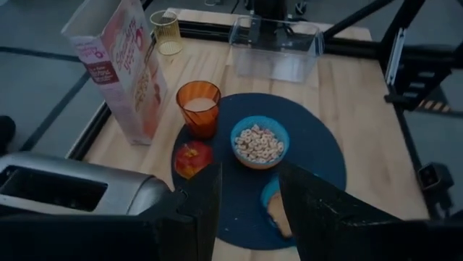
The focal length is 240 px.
Question: Where along the depth axis is the bowl seen at column 265, row 122, counting from the camera?
Answer: The camera is 52.1 centimetres from the bowl seen at column 265, row 122.

Question: Distance of the apple from the gripper fingertips?
Answer: About 33.1 centimetres from the apple.

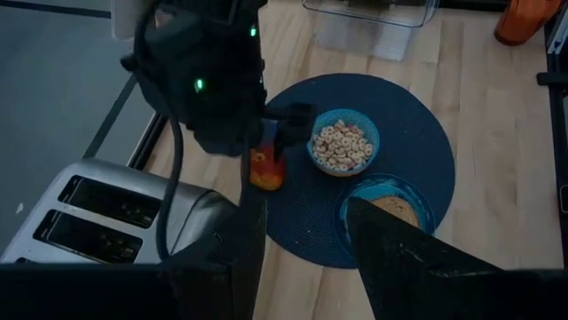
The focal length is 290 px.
Question: Where along the depth axis is the bowl seen at column 353, row 118, counting from the camera?
Answer: The camera is 50.8 centimetres from the bowl seen at column 353, row 118.

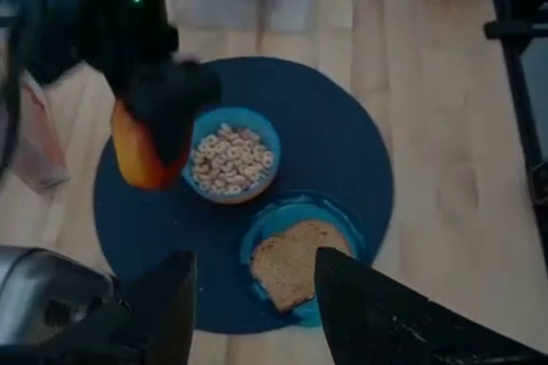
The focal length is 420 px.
Question: Where along the depth axis is the toast slice, counting from the camera?
Answer: The camera is 48.3 centimetres from the toast slice.

